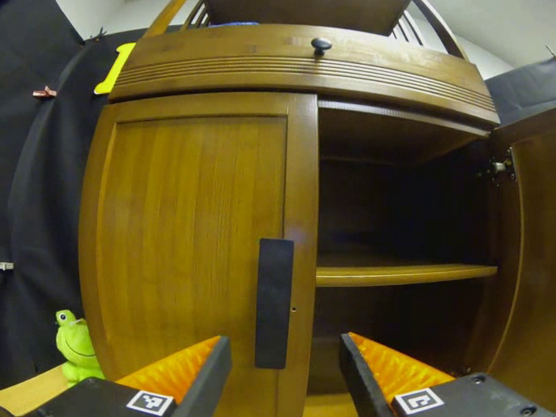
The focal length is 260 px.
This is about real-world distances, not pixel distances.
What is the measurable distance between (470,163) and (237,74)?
15.50 inches

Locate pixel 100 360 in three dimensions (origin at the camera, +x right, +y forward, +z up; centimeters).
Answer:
(-25.7, 24.2, -24.3)

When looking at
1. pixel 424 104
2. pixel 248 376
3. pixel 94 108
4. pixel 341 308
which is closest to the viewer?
pixel 248 376

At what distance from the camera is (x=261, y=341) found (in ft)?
0.719

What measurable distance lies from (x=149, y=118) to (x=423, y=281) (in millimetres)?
398

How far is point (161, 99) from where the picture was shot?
0.924 ft

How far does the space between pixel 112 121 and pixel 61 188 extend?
2.232 ft

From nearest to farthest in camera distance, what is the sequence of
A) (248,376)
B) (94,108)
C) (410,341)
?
1. (248,376)
2. (410,341)
3. (94,108)

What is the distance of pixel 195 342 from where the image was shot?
0.256 m

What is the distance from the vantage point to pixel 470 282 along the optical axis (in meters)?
0.315

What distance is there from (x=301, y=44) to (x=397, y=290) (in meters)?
0.673

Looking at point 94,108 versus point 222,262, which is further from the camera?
point 94,108

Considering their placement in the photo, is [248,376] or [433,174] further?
[433,174]

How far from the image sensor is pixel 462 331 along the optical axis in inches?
11.89

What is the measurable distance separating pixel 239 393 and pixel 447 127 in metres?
0.502

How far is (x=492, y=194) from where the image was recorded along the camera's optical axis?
287mm

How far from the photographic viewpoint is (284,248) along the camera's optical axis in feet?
0.765

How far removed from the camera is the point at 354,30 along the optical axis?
0.632 m

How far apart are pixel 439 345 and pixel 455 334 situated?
0.197 feet

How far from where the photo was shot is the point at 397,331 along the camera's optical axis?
22.04 inches

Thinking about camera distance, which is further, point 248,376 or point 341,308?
point 341,308

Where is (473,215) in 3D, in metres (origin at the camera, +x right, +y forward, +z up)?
(0.317, 0.335, -0.010)

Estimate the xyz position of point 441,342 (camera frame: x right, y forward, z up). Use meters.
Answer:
(0.306, 0.351, -0.283)
